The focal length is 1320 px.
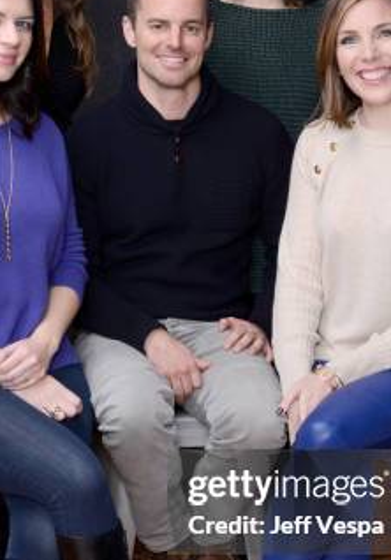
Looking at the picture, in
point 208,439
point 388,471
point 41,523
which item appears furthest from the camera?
point 388,471

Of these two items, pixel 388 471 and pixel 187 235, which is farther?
pixel 388 471

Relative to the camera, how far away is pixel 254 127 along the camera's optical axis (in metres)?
2.74

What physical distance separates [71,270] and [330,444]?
0.63 metres

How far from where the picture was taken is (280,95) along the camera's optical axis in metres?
2.91

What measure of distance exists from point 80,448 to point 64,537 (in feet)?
0.50

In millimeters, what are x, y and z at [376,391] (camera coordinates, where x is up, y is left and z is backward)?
(-191, -309, -2255)

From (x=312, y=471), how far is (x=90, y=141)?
875mm

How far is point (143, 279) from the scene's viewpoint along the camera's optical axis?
2.67m

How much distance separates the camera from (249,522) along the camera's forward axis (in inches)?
99.1

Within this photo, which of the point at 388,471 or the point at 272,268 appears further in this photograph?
the point at 388,471

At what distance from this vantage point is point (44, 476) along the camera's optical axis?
2.10 metres

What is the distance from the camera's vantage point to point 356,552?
213 cm

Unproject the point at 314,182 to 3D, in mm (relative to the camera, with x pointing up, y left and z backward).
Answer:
(183, -222, -2474)

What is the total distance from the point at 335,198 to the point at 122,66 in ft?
5.11

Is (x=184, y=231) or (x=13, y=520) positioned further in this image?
(x=184, y=231)

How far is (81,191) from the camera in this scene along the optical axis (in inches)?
106

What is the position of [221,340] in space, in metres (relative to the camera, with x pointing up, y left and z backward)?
(-0.12, -0.05, -2.61)

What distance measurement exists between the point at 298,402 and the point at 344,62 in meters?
0.64

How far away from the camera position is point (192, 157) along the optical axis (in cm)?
268

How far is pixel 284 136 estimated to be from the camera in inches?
109

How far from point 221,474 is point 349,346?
35 cm

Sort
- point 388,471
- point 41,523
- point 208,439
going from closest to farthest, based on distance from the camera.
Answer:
1. point 41,523
2. point 208,439
3. point 388,471
